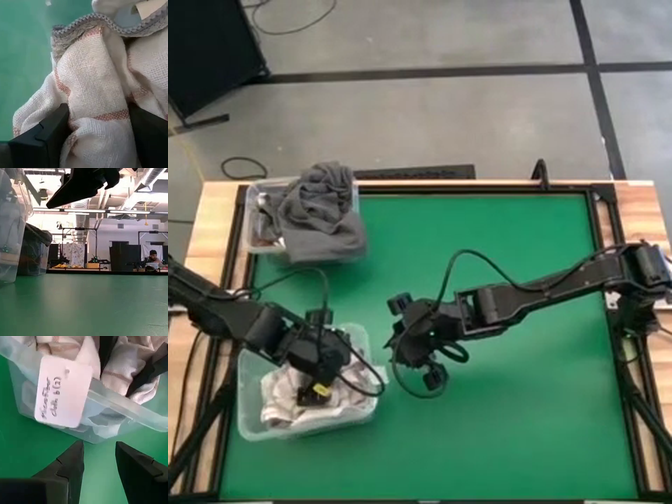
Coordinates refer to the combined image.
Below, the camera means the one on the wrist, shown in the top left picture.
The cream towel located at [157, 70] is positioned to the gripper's right.
